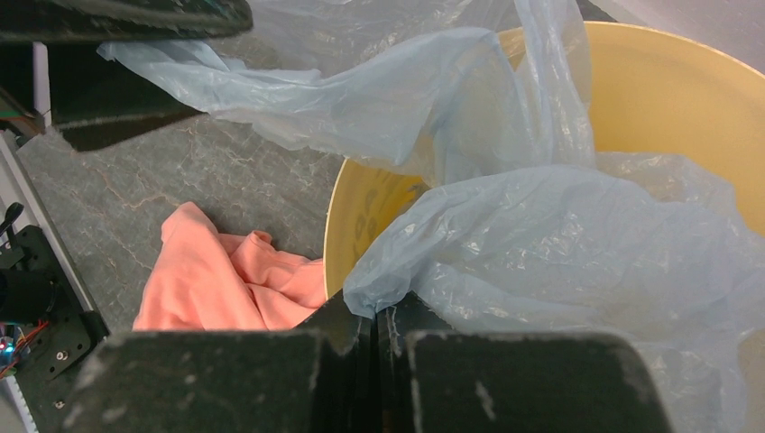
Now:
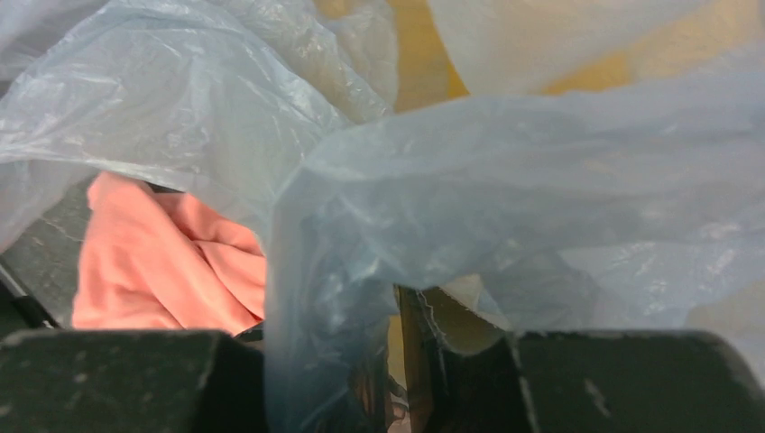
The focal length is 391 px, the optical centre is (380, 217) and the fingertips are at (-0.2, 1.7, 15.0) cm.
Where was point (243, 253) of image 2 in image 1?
[288, 301]
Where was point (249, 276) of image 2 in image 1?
[290, 322]
